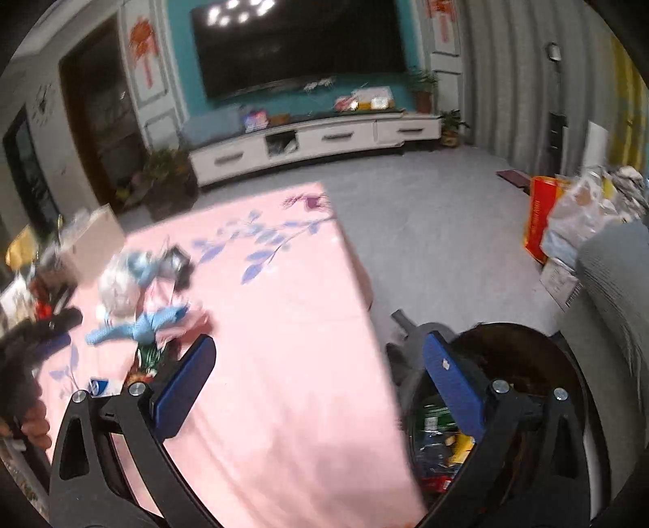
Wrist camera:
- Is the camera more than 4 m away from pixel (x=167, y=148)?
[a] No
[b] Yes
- a
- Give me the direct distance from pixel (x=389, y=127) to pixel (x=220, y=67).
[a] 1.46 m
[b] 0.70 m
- a
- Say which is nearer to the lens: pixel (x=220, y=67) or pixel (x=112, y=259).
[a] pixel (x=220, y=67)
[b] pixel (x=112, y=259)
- b
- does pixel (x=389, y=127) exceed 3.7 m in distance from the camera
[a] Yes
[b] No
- b
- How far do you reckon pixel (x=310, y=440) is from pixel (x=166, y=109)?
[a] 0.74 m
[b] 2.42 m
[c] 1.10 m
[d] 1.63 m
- b
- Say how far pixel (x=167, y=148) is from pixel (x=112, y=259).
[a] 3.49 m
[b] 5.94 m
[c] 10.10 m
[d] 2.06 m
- d
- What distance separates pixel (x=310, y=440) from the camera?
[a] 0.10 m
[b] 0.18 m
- b
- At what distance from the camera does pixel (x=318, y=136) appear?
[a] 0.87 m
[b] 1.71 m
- b
